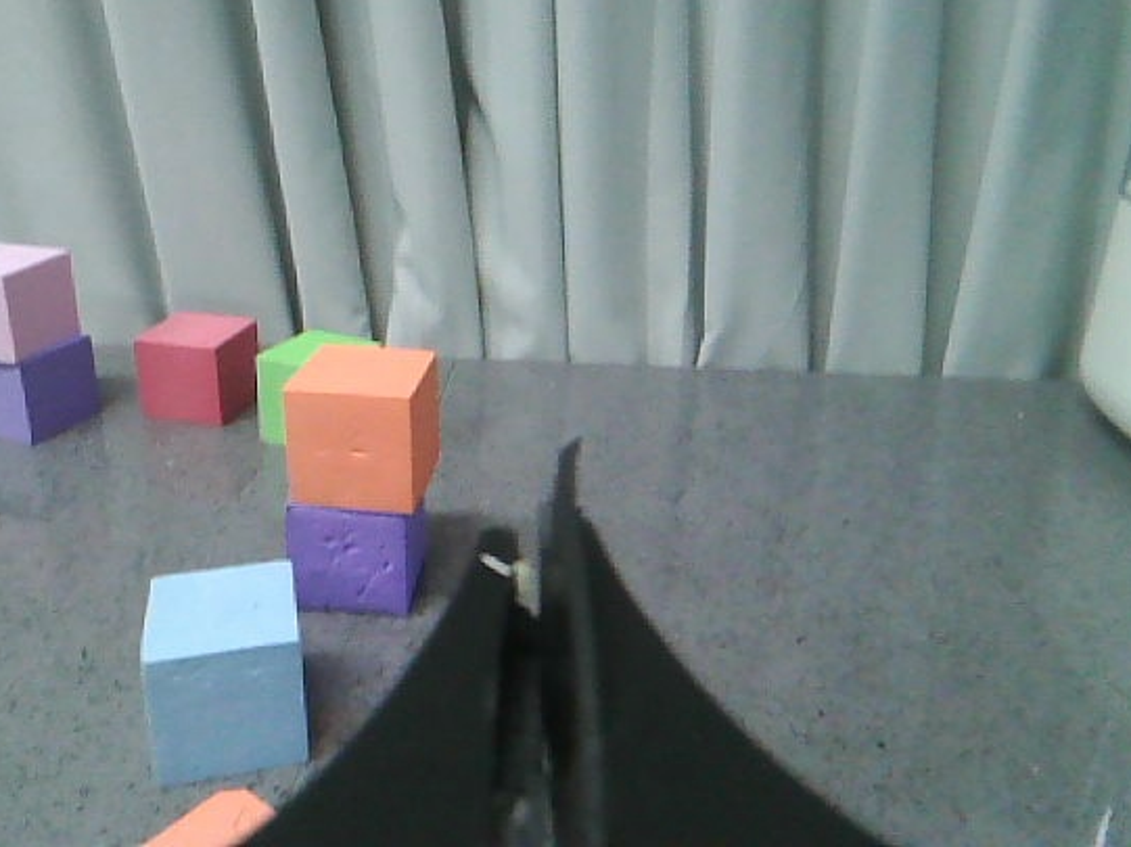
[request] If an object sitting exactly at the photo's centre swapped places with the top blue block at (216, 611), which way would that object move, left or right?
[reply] left
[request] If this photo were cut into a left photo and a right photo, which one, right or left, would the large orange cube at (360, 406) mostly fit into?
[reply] left
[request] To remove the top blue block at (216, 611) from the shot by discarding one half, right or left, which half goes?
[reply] left
